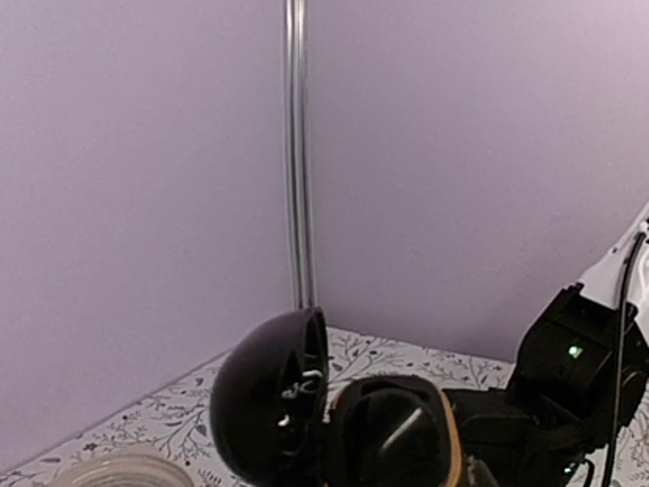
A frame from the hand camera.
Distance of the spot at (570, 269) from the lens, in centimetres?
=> 77 centimetres from the camera.
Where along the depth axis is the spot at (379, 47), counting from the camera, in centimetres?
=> Close to 86 centimetres.
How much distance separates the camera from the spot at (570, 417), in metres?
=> It's roughly 0.29 metres from the lens.
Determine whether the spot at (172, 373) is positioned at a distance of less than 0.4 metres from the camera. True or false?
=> false
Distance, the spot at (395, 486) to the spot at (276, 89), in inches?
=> Best guess: 37 inches.
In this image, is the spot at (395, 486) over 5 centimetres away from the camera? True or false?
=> true
